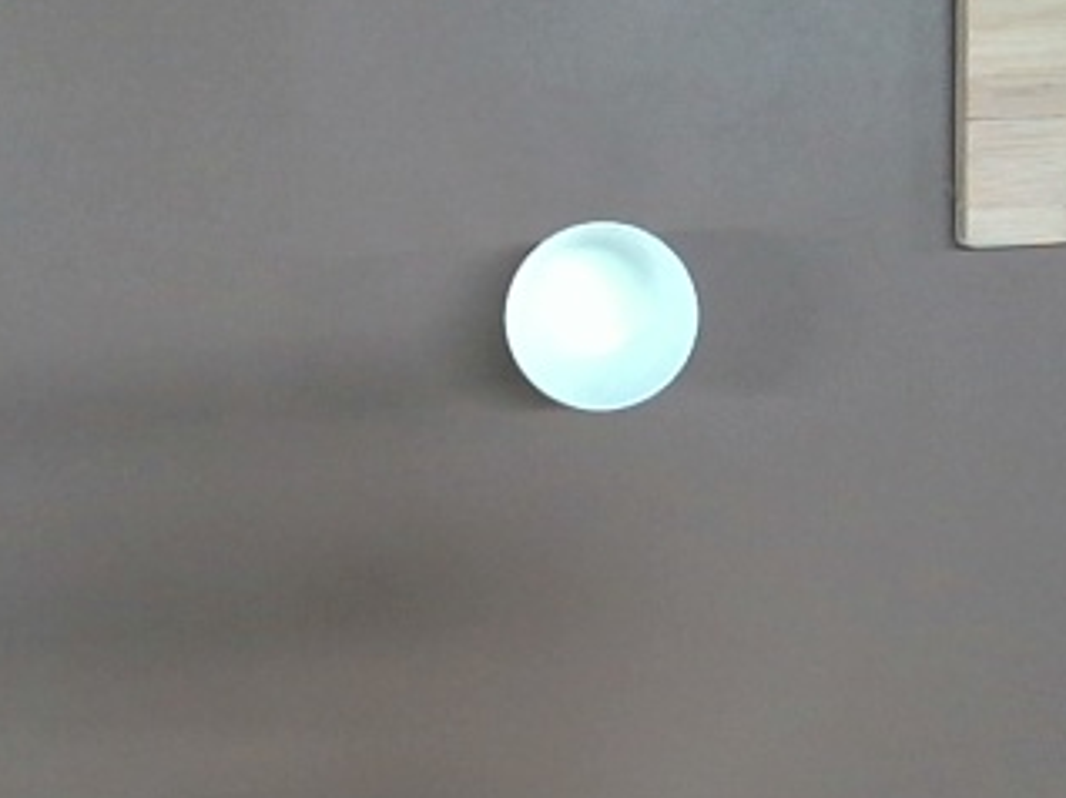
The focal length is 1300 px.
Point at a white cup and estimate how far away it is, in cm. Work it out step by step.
Location: (601, 303)
Opposite edges: (601, 222), (601, 410)
Size in the image = 410 - 222 = 188 px
Real size ≈ 7.9 cm
Depth = focal length · real size / size in the image = 1300 · 7.9 / 188 = 54.6 cm
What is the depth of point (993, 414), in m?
0.603
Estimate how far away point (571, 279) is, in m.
0.575
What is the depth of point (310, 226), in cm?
59.9
